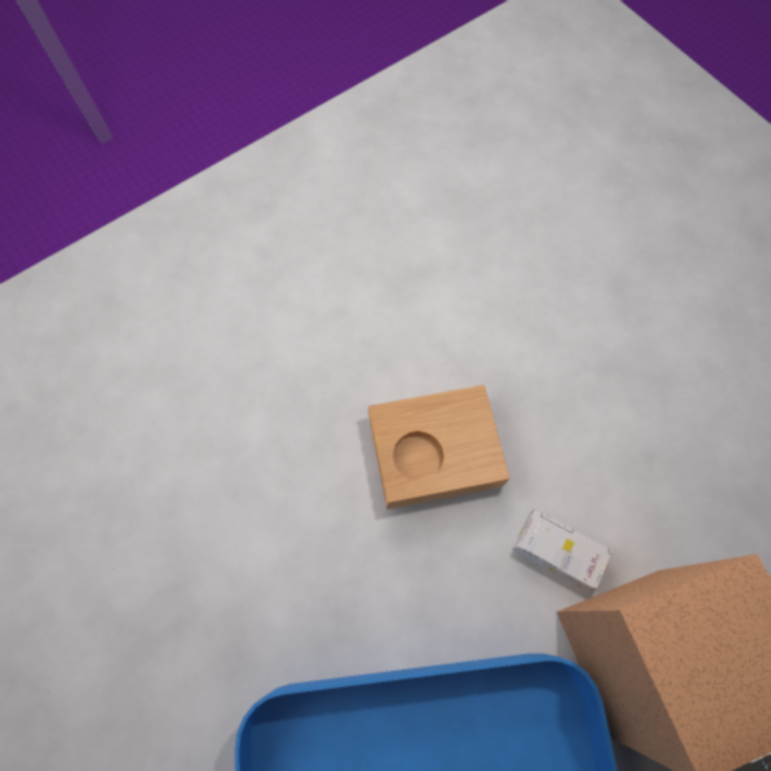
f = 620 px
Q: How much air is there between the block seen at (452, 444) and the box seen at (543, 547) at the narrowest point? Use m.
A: 0.034
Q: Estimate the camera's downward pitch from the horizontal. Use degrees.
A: 69
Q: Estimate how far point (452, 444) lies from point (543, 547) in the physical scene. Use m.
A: 0.121
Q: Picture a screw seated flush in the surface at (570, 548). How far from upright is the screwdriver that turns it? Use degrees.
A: 0
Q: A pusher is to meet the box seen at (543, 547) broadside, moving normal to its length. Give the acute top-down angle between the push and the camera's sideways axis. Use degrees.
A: 62
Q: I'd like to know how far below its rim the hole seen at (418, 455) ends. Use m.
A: 0.013
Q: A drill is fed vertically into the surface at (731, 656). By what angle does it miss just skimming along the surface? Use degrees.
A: 90
